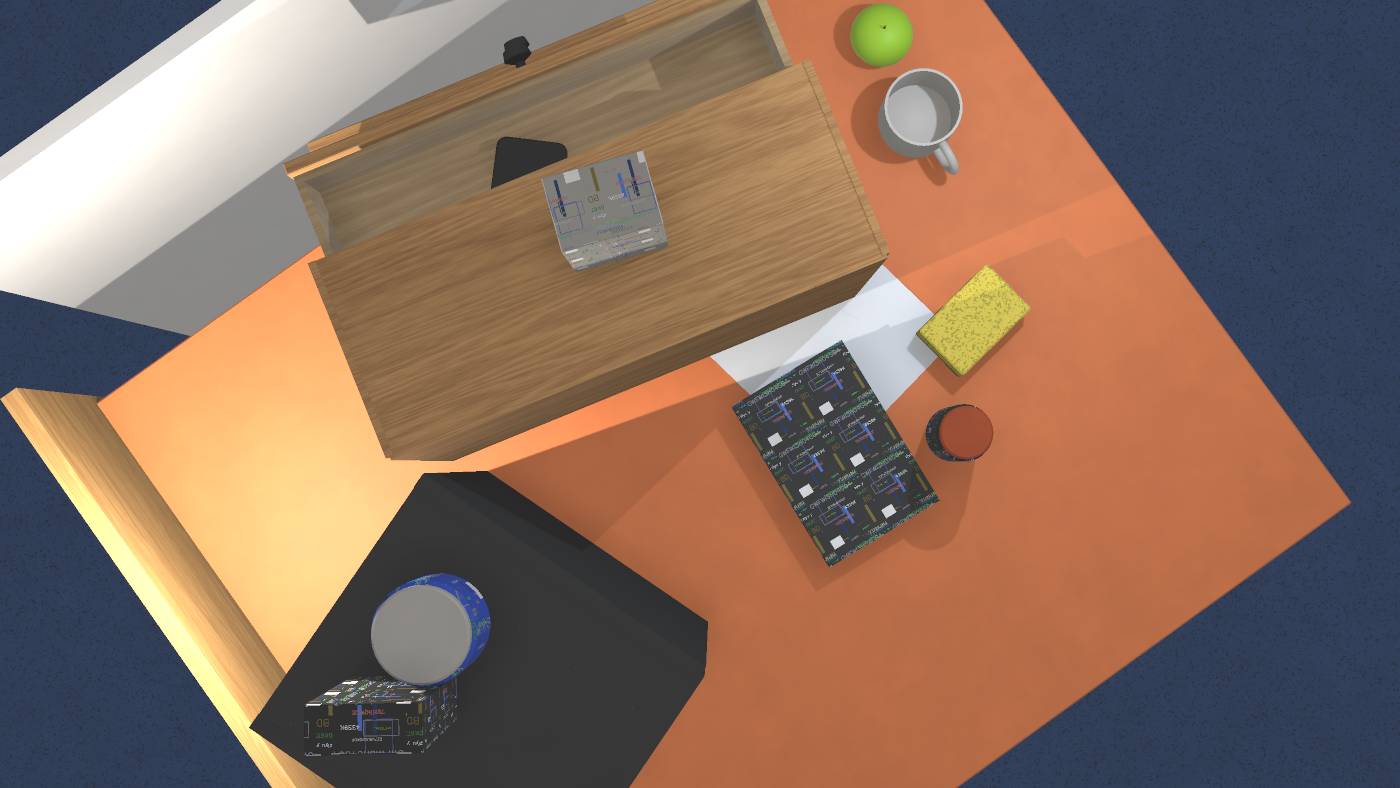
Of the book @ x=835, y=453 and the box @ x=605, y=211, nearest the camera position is the box.
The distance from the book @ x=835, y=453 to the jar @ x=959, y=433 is 0.16 metres.
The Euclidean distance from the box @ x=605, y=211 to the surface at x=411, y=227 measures 0.25 metres.
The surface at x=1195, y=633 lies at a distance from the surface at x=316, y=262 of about 1.84 metres.
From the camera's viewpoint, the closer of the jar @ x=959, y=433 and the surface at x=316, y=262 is the surface at x=316, y=262.
